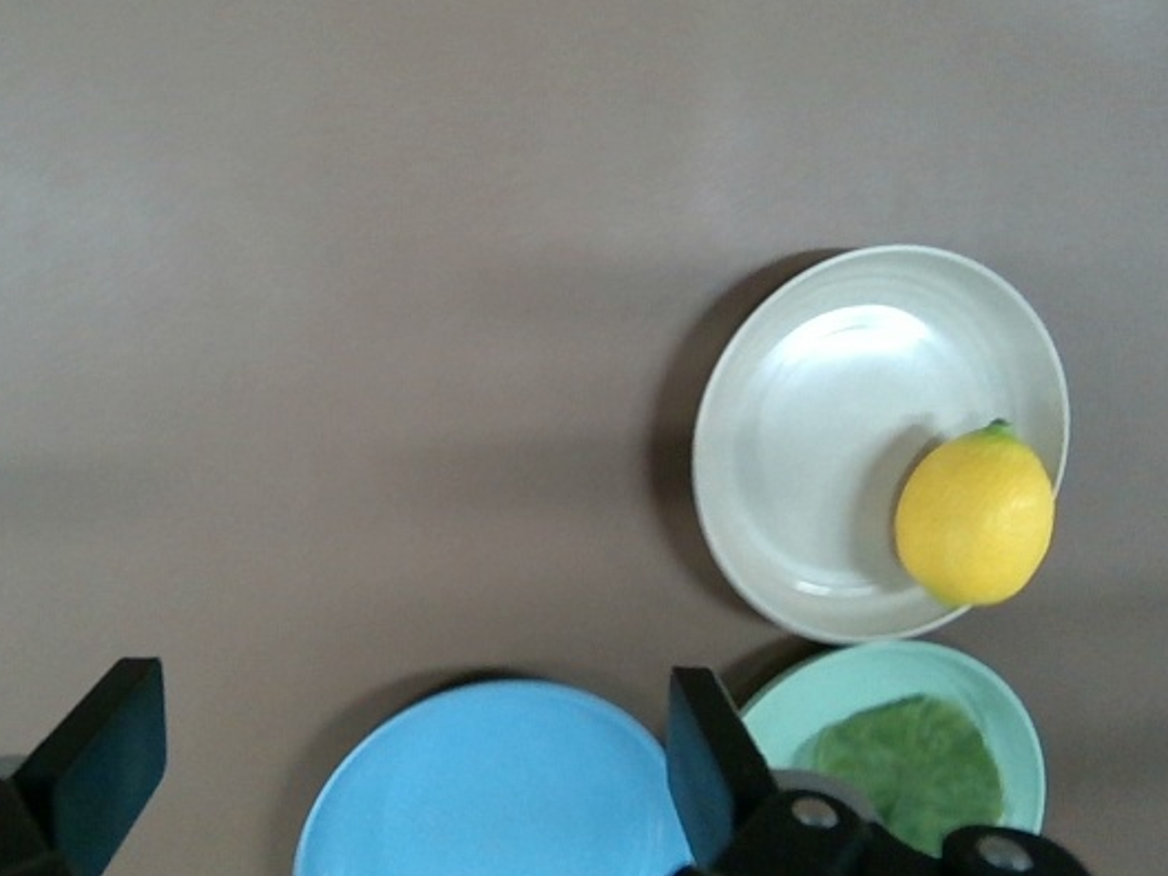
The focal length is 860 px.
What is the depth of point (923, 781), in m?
0.46
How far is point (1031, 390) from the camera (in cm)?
42.9
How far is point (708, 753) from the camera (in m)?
0.12
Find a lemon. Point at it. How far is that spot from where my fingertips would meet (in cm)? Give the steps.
Where the fingertips would meet: pixel (417, 707), depth ≈ 16.4 cm
Lemon: pixel (974, 527), depth ≈ 39.0 cm
Forward = object depth - fingertip depth = 39.0 - 16.4 = 22.6 cm
Right of the fingertips ≈ 24.1 cm
Down from the fingertips ≈ 0.4 cm
Distance = √(forward² + right² + down²) = √(22.6² + 24.1² + 0.4²) = 33.0 cm
